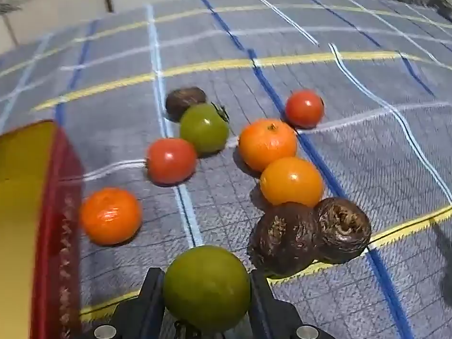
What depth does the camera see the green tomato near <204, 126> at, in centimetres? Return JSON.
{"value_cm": 20.1}
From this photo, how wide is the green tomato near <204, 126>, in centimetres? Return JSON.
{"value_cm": 3.5}
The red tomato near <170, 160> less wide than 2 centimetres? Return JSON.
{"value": false}
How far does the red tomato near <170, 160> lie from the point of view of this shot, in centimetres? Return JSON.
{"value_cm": 19.1}
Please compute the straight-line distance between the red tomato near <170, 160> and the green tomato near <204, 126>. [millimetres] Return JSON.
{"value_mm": 36}
